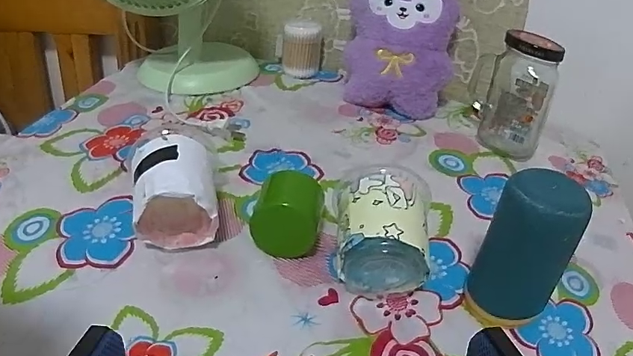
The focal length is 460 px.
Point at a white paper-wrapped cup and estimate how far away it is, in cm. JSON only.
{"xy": [177, 194], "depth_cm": 30.2}
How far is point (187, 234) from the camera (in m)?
0.332
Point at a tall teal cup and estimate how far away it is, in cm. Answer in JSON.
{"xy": [528, 246], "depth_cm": 25.9}
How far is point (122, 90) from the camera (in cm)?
57.7
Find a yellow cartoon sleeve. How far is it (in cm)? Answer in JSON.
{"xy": [383, 231], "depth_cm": 28.8}
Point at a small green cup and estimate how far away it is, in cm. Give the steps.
Position in the image: (285, 214)
Opposite edges: (279, 258), (293, 170)
Size in pixels = √((293 − 279)² + (258 − 170)²) = 89 px
True size ≈ 6.7 cm
Distance from the camera = focal length × true size ÷ size in pixels = 460 × 6.7 ÷ 89 = 34.6 cm
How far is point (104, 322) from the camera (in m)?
0.284
